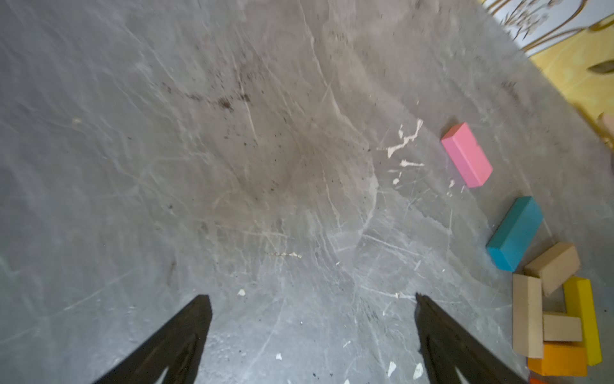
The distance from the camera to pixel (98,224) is 12.3 cm.
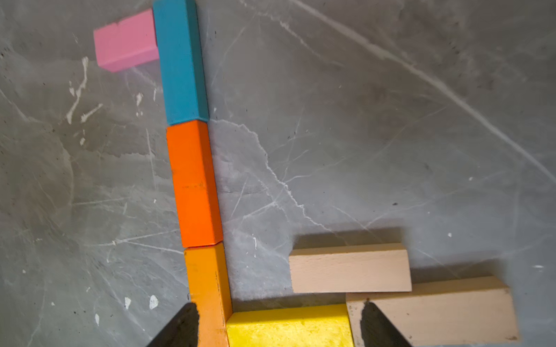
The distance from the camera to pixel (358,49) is 16.6 cm.
